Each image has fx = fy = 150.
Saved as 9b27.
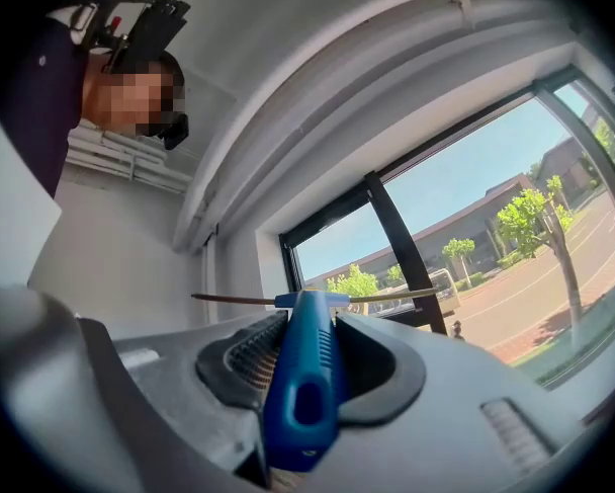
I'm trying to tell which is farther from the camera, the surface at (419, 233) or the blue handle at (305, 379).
The surface at (419, 233) is deeper.
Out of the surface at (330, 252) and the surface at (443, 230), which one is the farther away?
I'd go with the surface at (330, 252).
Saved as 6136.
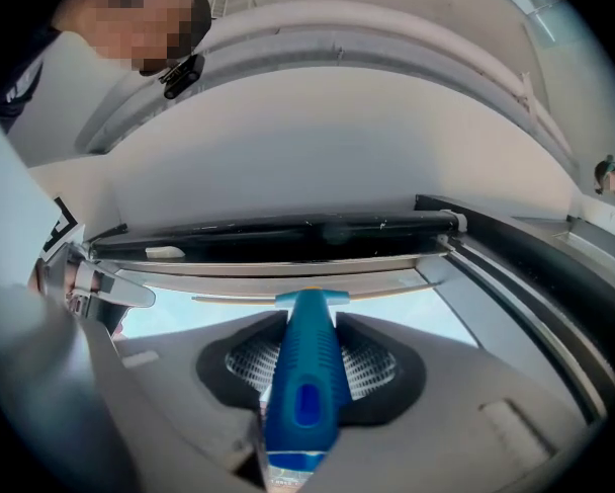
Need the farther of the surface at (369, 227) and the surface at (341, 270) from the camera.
The surface at (341, 270) is further.
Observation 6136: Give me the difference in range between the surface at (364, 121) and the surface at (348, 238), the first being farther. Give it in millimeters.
Something like 52 mm.
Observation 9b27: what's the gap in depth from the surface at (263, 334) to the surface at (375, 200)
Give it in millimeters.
It's 677 mm deeper.
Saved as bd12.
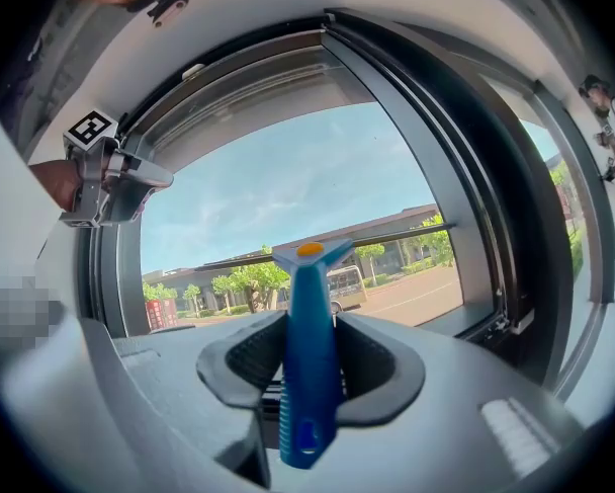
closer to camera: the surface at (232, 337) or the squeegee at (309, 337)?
It looks like the surface at (232, 337) is nearer.
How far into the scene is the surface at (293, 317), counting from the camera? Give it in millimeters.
I'd say 94 mm.
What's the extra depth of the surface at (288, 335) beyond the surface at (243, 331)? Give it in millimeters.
The surface at (288, 335) is farther by 21 mm.
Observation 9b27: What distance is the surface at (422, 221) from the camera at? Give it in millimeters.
Around 656 mm.
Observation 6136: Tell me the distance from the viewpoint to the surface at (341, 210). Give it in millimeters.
282 mm.
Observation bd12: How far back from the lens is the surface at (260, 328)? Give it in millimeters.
It's roughly 70 mm from the lens.
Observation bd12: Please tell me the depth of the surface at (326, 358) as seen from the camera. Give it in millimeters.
That's 73 mm.
